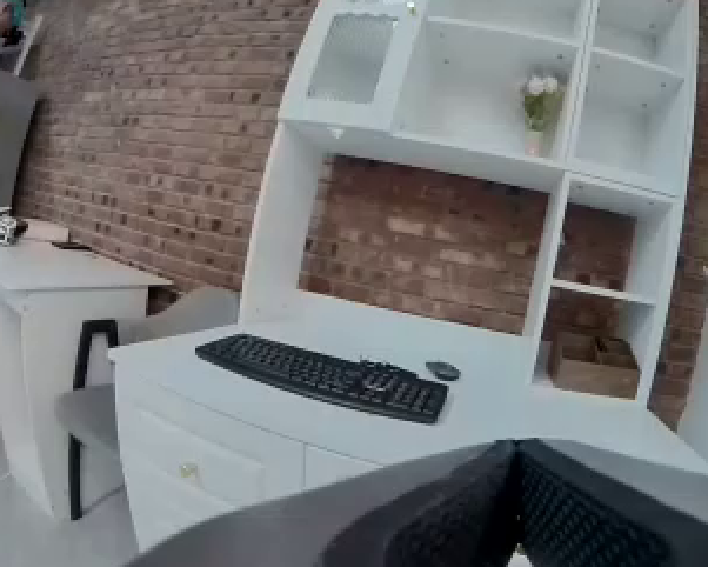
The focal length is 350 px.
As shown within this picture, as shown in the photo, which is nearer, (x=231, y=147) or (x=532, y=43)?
(x=532, y=43)

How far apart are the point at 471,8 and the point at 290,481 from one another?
51.20 inches

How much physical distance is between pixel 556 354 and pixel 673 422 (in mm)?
604

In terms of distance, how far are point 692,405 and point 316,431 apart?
109.7 centimetres

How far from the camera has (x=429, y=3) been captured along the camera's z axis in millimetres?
747

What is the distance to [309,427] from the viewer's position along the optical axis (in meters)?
0.501

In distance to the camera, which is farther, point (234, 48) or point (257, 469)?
point (234, 48)

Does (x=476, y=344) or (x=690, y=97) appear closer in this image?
(x=690, y=97)

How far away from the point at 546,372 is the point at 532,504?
2.703 ft

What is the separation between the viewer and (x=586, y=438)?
0.466 m

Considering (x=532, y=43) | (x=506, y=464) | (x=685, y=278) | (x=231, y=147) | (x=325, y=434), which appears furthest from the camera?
(x=231, y=147)

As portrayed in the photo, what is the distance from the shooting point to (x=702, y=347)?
28.79 inches

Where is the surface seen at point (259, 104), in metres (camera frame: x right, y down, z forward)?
(-0.378, -0.638, 1.303)

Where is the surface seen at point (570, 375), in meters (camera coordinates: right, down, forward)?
(0.453, 0.213, 0.663)

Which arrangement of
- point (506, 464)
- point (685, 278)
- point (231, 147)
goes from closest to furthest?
point (506, 464) → point (685, 278) → point (231, 147)

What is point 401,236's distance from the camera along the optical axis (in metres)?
1.110

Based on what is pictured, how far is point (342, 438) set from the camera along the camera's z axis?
47.9 centimetres

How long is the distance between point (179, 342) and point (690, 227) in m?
1.393

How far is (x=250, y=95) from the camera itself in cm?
132.0

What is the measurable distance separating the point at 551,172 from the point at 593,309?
0.471m

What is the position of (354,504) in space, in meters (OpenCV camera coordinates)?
(-0.003, 0.051, 0.079)

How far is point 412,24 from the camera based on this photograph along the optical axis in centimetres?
75.3

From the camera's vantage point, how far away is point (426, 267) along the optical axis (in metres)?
1.083
